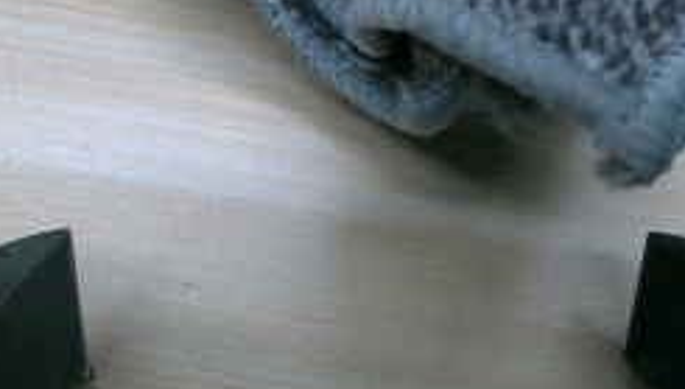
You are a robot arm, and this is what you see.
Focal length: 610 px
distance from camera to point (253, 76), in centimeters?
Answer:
12.7cm
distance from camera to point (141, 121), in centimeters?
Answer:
12.0cm
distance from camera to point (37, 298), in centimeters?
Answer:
6.9cm
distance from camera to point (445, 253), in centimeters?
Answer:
11.0cm
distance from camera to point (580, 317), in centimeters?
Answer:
10.6cm
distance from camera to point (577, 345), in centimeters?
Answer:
10.4cm
